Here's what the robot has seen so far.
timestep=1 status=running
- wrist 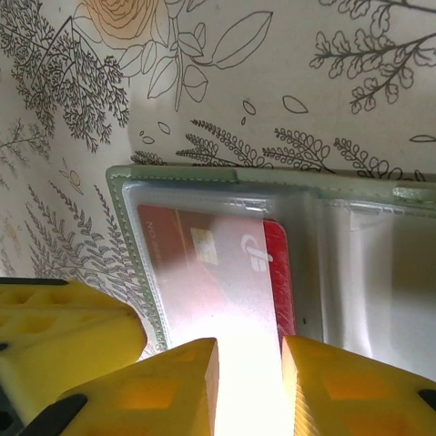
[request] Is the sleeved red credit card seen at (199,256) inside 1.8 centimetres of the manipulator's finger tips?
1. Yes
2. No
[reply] 2
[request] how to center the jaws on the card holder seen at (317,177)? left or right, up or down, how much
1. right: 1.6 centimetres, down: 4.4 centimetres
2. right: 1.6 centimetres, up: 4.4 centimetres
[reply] 2
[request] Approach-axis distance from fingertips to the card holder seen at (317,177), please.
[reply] 1.3 centimetres
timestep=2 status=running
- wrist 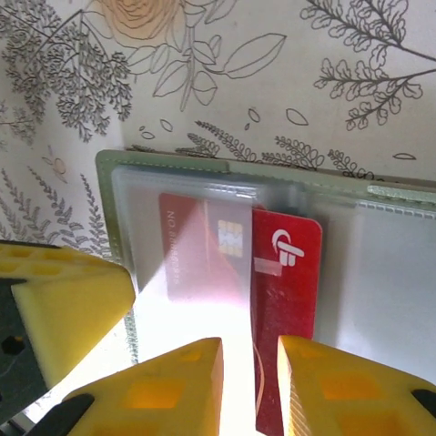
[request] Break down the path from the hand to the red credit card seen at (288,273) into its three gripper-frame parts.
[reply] right: 1.1 centimetres, up: 1.6 centimetres, forward: 1.4 centimetres
